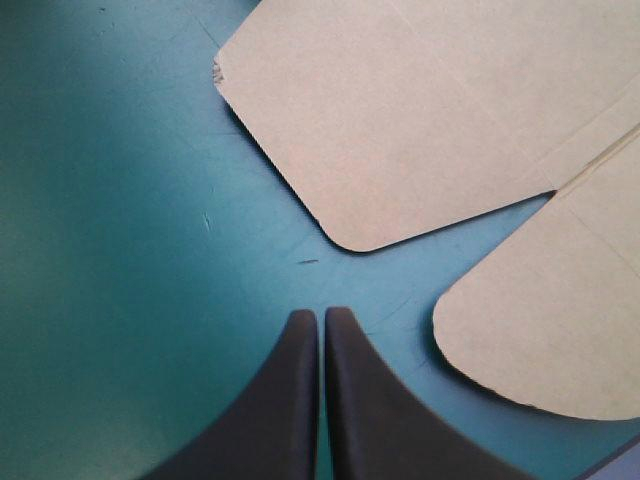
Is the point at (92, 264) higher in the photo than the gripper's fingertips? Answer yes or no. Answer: Yes.
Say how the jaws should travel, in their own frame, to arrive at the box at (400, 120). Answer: Right: 42 mm, up: 29 mm, forward: 145 mm.
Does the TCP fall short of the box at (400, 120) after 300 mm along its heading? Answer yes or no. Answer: No.
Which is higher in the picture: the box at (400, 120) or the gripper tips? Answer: The box at (400, 120).
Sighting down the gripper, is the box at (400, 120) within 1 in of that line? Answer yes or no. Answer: No.
